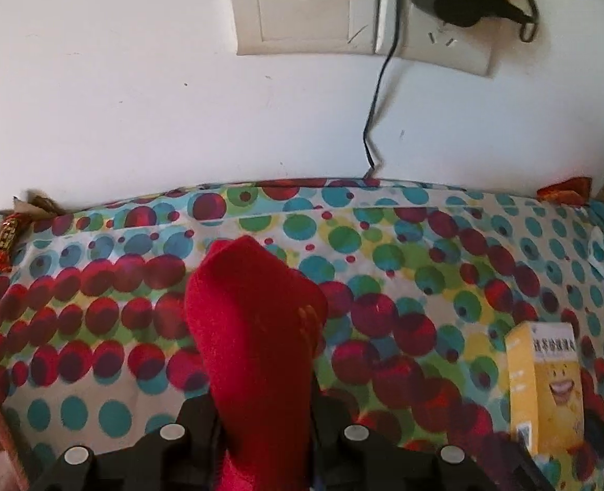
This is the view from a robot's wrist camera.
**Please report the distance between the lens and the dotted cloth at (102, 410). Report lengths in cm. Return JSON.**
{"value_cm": 15.0}

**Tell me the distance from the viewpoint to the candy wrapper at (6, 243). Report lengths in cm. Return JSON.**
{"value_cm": 20.6}

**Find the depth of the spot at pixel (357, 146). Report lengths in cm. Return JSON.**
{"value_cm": 23.9}

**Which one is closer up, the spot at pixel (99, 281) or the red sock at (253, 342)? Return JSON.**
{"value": "red sock at (253, 342)"}

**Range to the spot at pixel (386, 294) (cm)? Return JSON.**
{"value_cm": 20.6}

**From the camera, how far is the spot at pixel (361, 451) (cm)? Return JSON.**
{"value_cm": 6.4}

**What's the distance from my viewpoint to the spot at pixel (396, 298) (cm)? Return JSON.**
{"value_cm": 20.5}

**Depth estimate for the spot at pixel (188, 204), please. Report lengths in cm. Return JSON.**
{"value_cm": 24.5}

